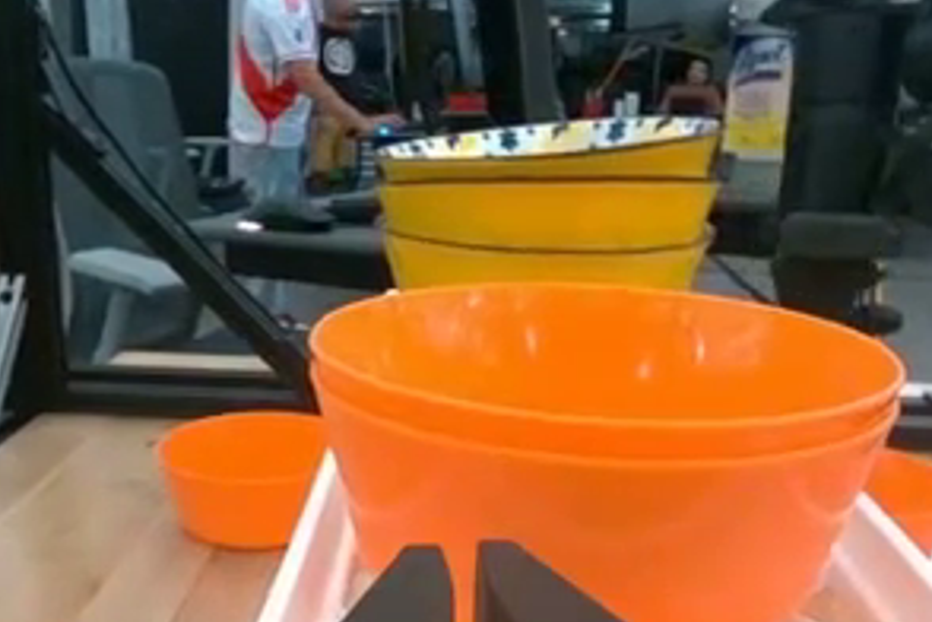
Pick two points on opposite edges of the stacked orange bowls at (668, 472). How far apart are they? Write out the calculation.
True size ≈ 9.5 cm
Opposite edges: (327, 438), (856, 492)
Apparent size = √((856 − 327)² + (492 − 438)²) = 532 px
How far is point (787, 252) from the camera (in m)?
0.52
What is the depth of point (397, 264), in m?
0.35
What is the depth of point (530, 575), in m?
0.09
